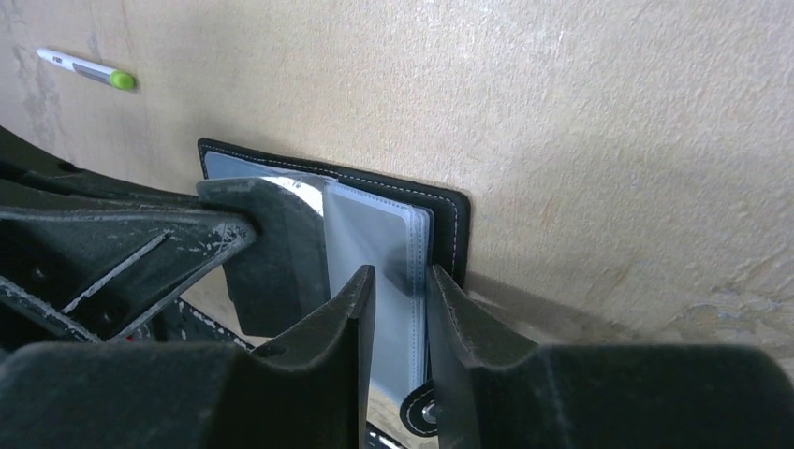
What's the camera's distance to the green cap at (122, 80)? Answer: 0.235 metres.
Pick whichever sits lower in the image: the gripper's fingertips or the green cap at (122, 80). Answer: The gripper's fingertips.
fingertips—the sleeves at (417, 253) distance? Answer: 0.010 metres.
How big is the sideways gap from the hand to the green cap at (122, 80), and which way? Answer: 0.163 metres left.
